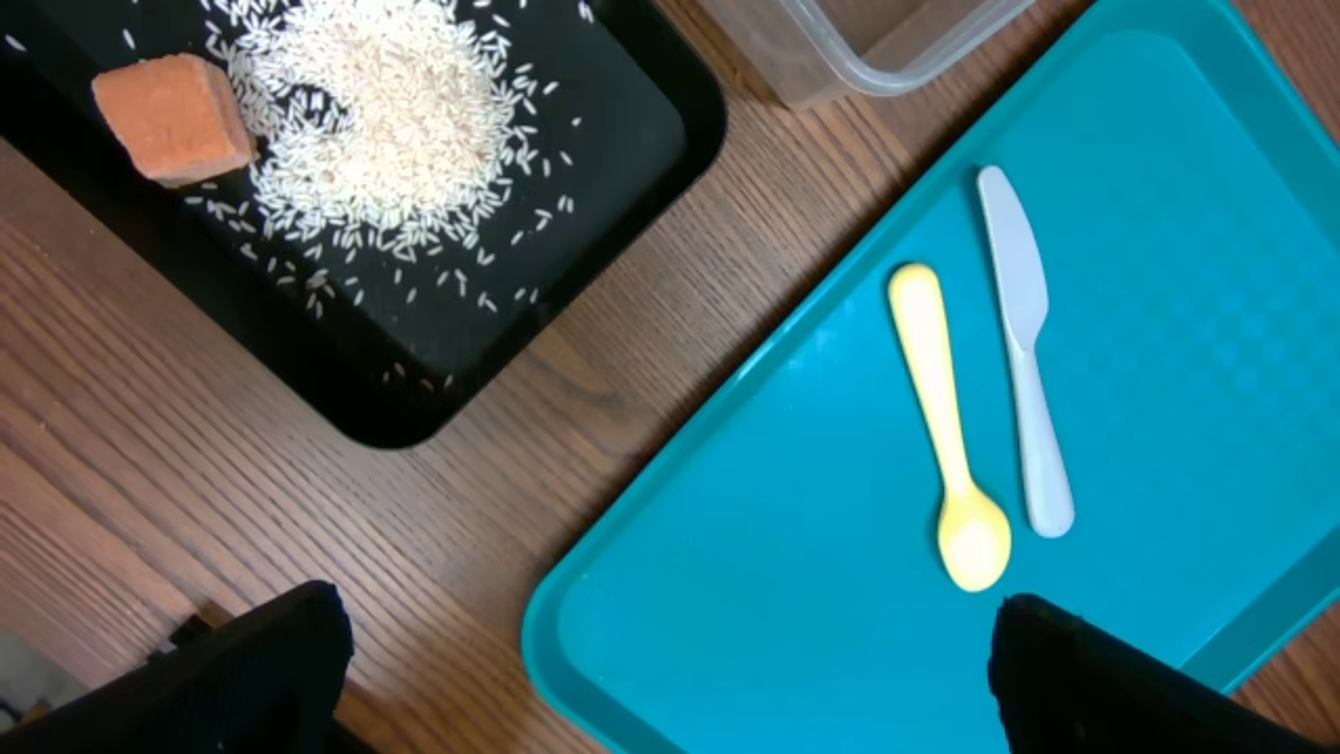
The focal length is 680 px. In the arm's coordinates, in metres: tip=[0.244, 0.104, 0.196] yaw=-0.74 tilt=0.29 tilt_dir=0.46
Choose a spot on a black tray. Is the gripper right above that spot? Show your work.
Black tray: pixel (388, 363)
Spot straight below the gripper: (619, 370)
Gap right in the image ~ -0.095 m
Gap up in the image ~ 0.004 m
Image right, in the arm's axes = (cos(yaw), sin(yaw)) = (cos(-0.74), sin(-0.74)) = (0.738, -0.674)
Image up, in the arm's axes = (-sin(yaw), cos(yaw)) = (0.674, 0.738)
Move = gap right * image right + gap up * image up = -0.095 * (0.738, -0.674) + 0.004 * (0.674, 0.738) = (-0.067, 0.067) m
Target = tip + move = (0.244, 0.104) + (-0.067, 0.067) = (0.177, 0.171) m
Length of the move = sqrt((-0.067)**2 + 0.067**2) = 0.095 m
Lined up (within 0.02 m)? 0.095 >= 0.02, so no
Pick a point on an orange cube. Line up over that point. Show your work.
Orange cube: pixel (164, 97)
Spot straight below the gripper: (619, 370)
Gap right in the image ~ -0.157 m
Gap up in the image ~ 0.102 m
Image right, in the arm's axes = (cos(yaw), sin(yaw)) = (cos(-0.74), sin(-0.74)) = (0.738, -0.674)
Image up, in the arm's axes = (-sin(yaw), cos(yaw)) = (0.674, 0.738)
Move = gap right * image right + gap up * image up = -0.157 * (0.738, -0.674) + 0.102 * (0.674, 0.738) = (-0.047, 0.181) m
Target = tip + move = (0.244, 0.104) + (-0.047, 0.181) = (0.197, 0.285) m
Length of the move = sqrt((-0.047)**2 + 0.181**2) = 0.187 m
Lined up before moving (within 0.02 m)? 0.187 >= 0.02, so no
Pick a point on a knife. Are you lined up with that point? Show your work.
Knife: pixel (1016, 260)
Spot straight below the gripper: (619, 370)
Gap right in the image ~ 0.173 m
Gap up in the image ~ 0.048 m
Image right, in the arm's axes = (cos(yaw), sin(yaw)) = (cos(-0.74), sin(-0.74)) = (0.738, -0.674)
Image up, in the arm's axes = (-sin(yaw), cos(yaw)) = (0.674, 0.738)
Move = gap right * image right + gap up * image up = 0.173 * (0.738, -0.674) + 0.048 * (0.674, 0.738) = (0.160, -0.081) m
Target = tip + move = (0.244, 0.104) + (0.160, -0.081) = (0.404, 0.023) m
Length of the move = sqrt(0.160**2 + (-0.081)**2) = 0.179 m
Lined up (within 0.02 m)? 0.179 >= 0.02, so no
